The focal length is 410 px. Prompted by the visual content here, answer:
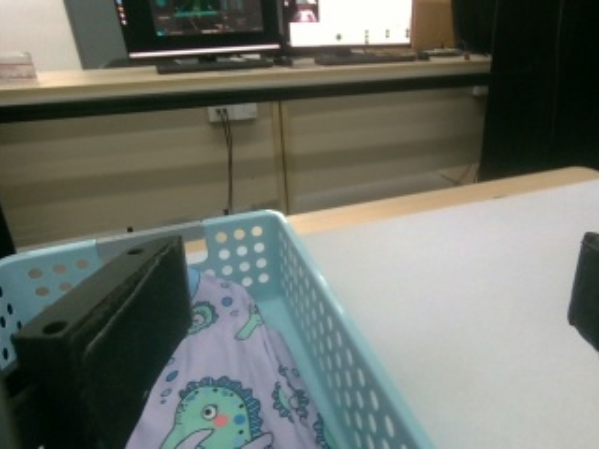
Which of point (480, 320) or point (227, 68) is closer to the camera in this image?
point (480, 320)

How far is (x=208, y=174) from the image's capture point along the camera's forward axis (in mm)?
1477

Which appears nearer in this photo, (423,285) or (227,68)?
(423,285)

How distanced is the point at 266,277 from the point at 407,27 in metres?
1.731

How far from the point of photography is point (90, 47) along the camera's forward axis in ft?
10.088

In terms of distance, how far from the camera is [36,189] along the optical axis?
4.340 ft

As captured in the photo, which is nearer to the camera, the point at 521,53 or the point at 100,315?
the point at 100,315

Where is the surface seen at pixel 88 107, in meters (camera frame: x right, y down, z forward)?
(-0.476, -0.267, 0.966)

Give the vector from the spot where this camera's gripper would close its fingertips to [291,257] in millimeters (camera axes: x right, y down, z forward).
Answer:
(-27, 19, 202)

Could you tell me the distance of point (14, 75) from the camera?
129.4cm

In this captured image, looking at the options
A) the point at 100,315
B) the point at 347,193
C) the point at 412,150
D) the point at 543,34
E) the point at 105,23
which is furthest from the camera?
the point at 105,23

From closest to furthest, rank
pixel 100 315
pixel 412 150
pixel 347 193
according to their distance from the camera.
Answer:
pixel 100 315 < pixel 412 150 < pixel 347 193

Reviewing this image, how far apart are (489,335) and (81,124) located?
1329 millimetres

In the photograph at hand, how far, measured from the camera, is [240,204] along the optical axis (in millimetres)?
1576

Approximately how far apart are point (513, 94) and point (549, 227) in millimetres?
1078

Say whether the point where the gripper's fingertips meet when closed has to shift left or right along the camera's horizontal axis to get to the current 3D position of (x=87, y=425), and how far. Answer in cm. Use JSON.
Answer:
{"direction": "left", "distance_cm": 5.2}

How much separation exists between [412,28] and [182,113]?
1.090 metres

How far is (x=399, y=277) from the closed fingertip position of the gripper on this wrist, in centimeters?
29.6

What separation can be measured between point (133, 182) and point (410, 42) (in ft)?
4.290

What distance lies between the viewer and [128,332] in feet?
0.232

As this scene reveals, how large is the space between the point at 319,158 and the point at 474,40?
111.8 centimetres

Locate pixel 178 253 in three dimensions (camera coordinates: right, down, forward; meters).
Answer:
(-0.026, 0.006, 0.090)

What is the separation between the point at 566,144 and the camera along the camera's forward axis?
1.353 meters

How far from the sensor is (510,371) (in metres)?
0.278

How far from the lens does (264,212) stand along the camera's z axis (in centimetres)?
34.8

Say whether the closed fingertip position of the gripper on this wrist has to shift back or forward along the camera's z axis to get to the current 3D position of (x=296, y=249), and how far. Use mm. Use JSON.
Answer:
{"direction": "forward", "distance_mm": 181}

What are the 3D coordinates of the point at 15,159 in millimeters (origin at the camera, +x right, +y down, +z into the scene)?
(-835, -191, 1275)
